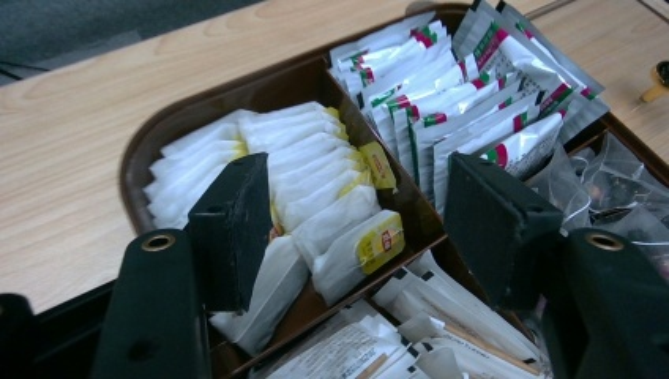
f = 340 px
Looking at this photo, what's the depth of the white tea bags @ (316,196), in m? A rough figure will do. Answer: 0.19 m
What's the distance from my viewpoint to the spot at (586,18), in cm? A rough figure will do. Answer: 34 cm
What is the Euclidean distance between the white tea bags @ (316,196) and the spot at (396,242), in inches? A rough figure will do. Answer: 2 in
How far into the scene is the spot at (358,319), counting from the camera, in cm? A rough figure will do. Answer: 17 cm
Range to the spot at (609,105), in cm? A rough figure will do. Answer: 29 cm
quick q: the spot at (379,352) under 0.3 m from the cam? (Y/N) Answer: Y
